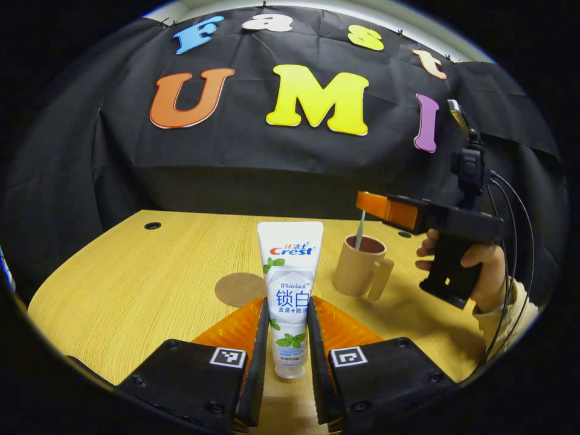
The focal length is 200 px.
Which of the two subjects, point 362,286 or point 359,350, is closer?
point 359,350

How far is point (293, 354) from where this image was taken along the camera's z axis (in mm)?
123

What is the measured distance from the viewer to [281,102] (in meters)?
0.512

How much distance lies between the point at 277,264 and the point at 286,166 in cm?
50.8

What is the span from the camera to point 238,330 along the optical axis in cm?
9.1

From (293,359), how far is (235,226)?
45.9 centimetres

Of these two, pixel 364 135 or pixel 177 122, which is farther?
pixel 364 135

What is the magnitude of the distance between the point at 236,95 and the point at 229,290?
1.999 feet

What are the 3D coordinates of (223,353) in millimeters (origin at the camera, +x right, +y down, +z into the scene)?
(-29, 68, 61)

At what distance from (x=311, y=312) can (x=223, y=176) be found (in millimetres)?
545

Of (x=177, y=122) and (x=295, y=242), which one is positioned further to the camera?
(x=177, y=122)

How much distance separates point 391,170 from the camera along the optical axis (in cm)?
62.8

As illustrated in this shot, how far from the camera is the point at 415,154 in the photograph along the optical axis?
0.600 meters

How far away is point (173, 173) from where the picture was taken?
523mm

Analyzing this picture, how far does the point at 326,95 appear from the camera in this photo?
1.704 ft

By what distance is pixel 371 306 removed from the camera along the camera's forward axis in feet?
0.873

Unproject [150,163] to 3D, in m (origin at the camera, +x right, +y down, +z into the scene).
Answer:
(-0.451, -0.204, 0.487)
